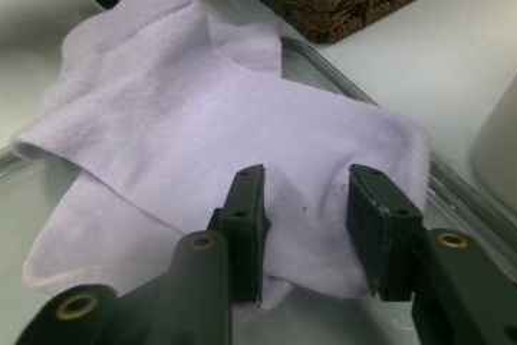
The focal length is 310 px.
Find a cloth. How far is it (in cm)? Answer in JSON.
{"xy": [164, 118], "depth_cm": 12.8}
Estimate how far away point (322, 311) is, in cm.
10.3
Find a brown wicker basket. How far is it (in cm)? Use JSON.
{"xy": [325, 19], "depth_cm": 15.8}
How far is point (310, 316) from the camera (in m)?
0.102
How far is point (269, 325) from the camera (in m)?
0.102
